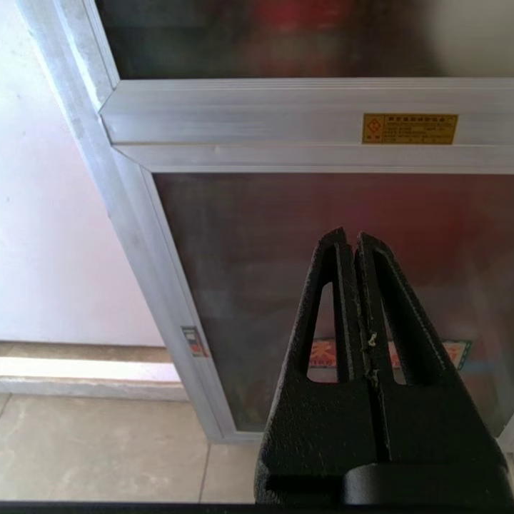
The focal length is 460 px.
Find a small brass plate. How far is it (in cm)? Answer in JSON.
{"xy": [410, 129], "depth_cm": 43.4}
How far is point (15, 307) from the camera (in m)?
1.116
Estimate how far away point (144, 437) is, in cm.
118.4
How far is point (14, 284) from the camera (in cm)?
105.1
